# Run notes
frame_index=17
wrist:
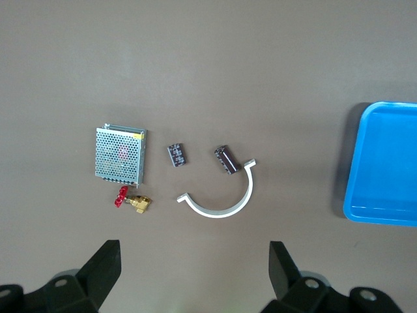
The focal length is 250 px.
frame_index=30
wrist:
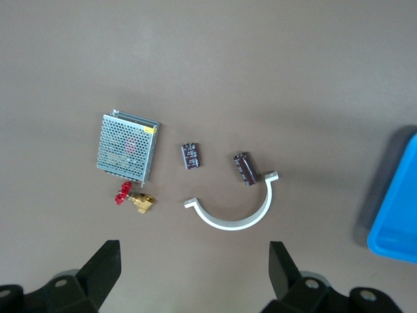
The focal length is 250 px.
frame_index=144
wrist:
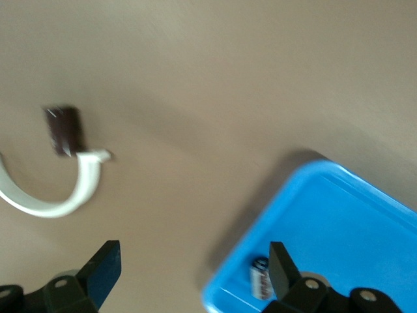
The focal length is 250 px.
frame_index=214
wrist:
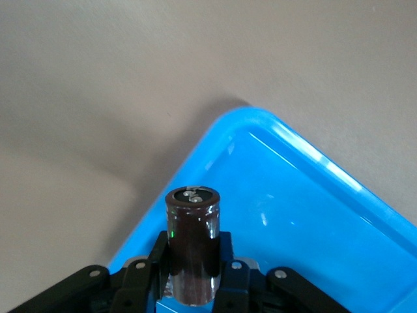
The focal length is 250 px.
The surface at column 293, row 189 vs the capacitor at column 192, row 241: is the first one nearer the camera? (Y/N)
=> N.
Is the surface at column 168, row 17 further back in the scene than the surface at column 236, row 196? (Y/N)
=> N.
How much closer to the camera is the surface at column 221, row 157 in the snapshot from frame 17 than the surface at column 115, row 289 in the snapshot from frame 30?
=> 8.5cm.
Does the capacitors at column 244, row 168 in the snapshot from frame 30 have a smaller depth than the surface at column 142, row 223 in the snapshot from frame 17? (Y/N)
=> Y.
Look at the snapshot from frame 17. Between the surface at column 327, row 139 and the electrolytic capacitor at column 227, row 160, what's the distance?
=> 22.5cm.
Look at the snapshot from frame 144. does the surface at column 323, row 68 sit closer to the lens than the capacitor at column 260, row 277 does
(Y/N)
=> Y.
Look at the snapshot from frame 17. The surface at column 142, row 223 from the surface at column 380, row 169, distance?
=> 56.6cm.
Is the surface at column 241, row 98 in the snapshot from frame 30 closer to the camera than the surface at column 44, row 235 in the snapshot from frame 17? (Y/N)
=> Y.
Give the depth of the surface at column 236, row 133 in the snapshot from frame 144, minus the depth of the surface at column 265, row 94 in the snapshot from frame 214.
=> 7.6cm.
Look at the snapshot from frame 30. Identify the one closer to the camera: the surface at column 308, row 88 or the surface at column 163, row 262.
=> The surface at column 308, row 88.
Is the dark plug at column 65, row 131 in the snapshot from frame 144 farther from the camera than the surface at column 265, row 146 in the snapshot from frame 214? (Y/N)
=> Y.
